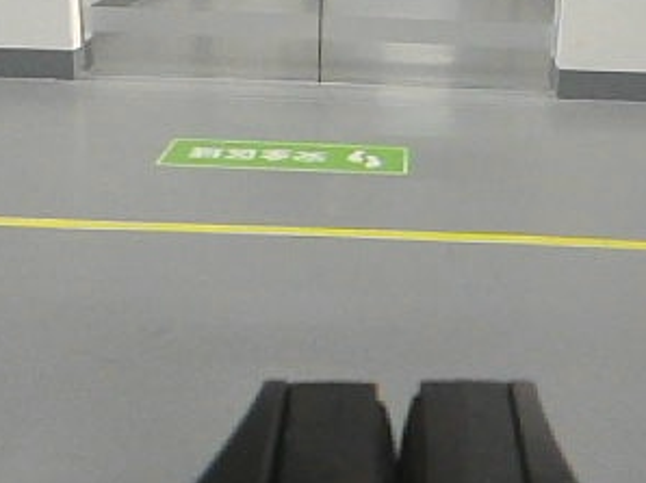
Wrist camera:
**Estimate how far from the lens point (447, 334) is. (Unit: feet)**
7.1 feet

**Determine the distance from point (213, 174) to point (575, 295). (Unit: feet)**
3.8 feet

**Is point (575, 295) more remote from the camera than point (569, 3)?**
No

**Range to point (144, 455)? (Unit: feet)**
5.8 feet

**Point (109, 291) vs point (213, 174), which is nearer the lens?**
Point (109, 291)

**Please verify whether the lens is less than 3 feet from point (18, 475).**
No

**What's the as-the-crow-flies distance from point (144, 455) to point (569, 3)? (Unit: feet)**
8.7 feet

